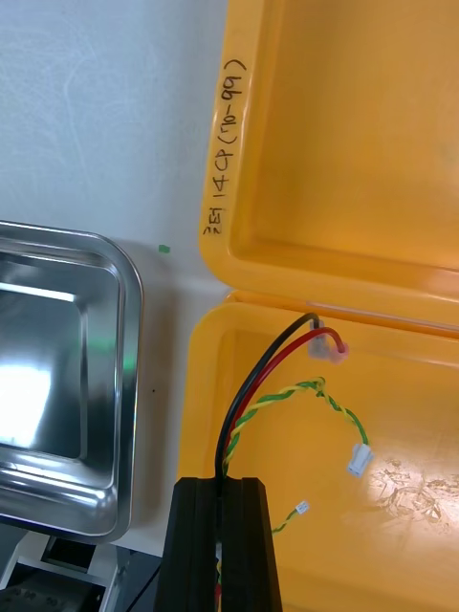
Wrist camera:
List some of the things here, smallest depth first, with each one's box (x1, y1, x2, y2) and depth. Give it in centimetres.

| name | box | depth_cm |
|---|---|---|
| yellow plastic tray | [200, 0, 459, 325] | 23.0 |
| green tape piece | [159, 244, 170, 253] | 26.4 |
| silver metal tray | [0, 223, 142, 541] | 28.5 |
| yellow plastic tray | [179, 302, 459, 612] | 29.7 |

